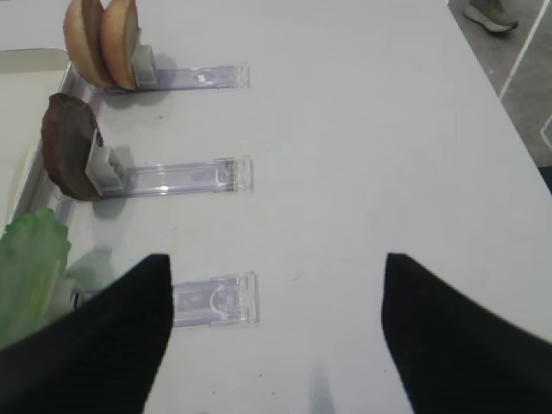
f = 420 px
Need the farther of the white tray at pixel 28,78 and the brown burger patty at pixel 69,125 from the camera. The white tray.
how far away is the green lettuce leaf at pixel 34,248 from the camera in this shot 27.6 cm.
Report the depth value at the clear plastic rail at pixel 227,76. 49.4 cm.
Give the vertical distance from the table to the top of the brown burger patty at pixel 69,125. 9.5 cm.
